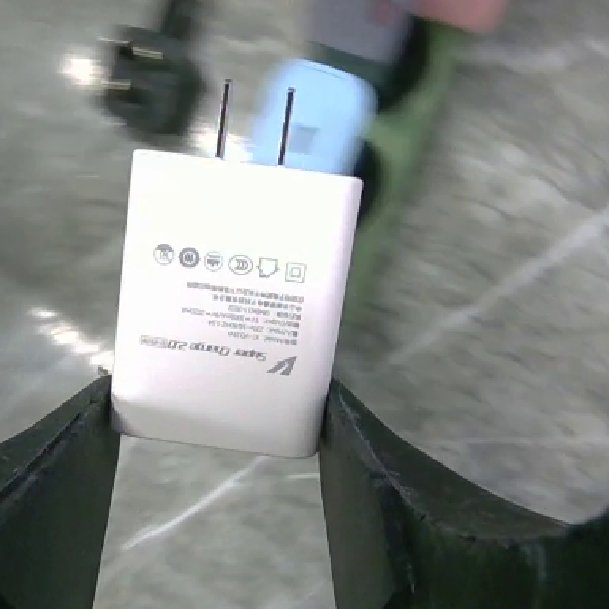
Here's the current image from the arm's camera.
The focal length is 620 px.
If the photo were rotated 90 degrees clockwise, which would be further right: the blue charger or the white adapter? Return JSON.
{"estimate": "the blue charger"}

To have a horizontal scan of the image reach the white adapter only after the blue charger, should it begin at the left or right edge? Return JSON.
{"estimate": "right"}

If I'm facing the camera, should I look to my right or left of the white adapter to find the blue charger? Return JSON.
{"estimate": "left"}

